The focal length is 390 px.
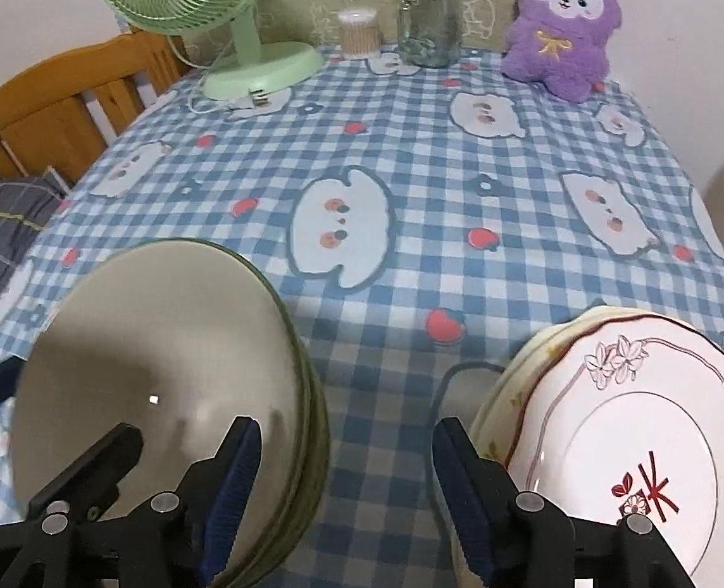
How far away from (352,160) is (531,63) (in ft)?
0.943

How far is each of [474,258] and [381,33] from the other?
17.37 inches

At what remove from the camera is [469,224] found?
27.6 cm

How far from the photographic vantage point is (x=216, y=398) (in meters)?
0.150

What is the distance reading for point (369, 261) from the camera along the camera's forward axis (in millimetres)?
260

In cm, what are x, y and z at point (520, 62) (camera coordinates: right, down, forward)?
(20.1, -29.6, 40.1)

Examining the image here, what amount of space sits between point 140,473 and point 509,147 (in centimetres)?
37.4

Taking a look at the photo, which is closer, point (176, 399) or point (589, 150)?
point (176, 399)

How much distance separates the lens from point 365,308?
9.39 inches

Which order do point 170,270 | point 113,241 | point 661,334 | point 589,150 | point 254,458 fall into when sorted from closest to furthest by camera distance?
point 254,458, point 170,270, point 661,334, point 113,241, point 589,150

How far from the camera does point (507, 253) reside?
25.7 centimetres

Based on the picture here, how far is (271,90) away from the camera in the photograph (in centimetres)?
43.2

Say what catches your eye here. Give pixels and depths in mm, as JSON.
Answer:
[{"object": "stacked plates", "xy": [639, 461], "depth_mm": 144}]

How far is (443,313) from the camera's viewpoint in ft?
0.763

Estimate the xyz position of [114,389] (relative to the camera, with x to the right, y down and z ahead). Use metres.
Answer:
(-0.106, 0.039, 0.140)

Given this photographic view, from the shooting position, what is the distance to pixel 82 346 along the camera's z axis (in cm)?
13.1

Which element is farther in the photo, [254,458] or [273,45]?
[273,45]

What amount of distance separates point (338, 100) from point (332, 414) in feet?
1.147
